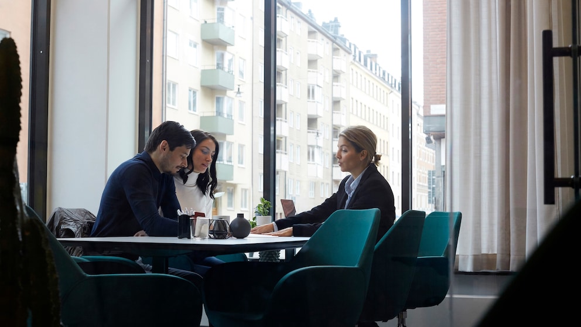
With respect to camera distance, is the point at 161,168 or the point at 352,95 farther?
the point at 161,168

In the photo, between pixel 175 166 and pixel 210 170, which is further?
pixel 210 170

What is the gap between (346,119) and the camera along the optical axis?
87.8 inches

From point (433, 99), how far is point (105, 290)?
4.23 ft

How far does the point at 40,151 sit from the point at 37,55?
270 mm

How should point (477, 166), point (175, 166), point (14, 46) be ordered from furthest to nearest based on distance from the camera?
point (175, 166), point (477, 166), point (14, 46)

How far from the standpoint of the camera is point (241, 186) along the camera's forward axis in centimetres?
389

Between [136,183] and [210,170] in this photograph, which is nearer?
[136,183]

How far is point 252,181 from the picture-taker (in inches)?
149

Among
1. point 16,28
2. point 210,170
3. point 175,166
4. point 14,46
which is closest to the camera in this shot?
point 14,46

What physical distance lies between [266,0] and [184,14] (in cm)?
153

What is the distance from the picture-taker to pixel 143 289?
1633mm

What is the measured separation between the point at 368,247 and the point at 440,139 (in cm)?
47

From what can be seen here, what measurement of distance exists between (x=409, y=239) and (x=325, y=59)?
2.58 ft

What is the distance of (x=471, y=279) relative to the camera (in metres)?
1.80

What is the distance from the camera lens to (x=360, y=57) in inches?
109

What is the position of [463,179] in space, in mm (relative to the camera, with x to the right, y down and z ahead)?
(580, 54, 1863)

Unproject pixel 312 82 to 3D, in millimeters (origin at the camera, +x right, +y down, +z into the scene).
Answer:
(78, -286, 1965)

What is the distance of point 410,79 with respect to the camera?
7.33ft

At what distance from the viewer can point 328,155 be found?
2359mm

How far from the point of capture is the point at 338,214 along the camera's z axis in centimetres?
225

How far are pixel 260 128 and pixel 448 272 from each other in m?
1.69

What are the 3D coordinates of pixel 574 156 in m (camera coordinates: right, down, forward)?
(0.58, -0.01, 1.14)
